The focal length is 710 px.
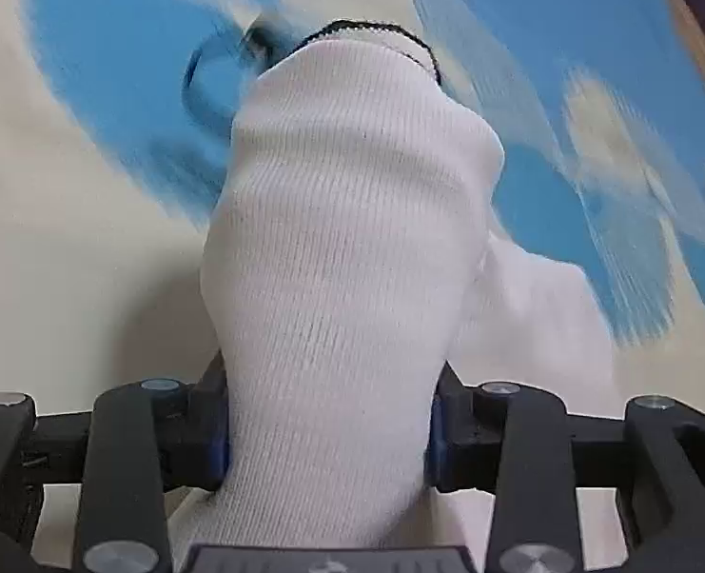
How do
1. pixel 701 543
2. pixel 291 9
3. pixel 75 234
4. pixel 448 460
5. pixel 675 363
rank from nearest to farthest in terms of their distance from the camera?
pixel 701 543, pixel 448 460, pixel 75 234, pixel 291 9, pixel 675 363

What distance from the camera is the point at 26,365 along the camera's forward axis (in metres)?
0.210

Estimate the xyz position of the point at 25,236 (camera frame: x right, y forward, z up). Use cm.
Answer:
(-11.5, 23.2, 1.5)

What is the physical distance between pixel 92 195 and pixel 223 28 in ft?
0.456

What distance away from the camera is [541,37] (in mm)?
620

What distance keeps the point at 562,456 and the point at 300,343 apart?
0.051 m

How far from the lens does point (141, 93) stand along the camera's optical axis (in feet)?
0.971

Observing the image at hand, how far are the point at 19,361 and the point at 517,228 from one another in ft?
1.030

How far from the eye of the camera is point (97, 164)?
0.872 feet

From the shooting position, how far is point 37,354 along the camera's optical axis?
0.706ft

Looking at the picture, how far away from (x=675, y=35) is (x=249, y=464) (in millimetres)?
1090

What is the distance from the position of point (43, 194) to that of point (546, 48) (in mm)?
509

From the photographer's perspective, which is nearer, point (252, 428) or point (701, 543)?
point (701, 543)

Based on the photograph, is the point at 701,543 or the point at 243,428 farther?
the point at 243,428

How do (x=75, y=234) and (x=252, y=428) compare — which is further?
(x=75, y=234)

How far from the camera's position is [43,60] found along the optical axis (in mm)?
268

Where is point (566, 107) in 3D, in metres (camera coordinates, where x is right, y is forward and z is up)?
(0.185, 0.577, 0.150)

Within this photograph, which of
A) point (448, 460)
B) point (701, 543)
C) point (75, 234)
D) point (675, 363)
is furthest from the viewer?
point (675, 363)

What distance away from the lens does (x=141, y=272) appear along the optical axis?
259 millimetres

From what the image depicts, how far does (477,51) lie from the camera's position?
0.521m

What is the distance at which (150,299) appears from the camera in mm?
257

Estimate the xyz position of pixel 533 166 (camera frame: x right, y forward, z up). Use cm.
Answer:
(12.9, 48.9, 8.3)

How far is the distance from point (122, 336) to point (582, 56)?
58.6 centimetres
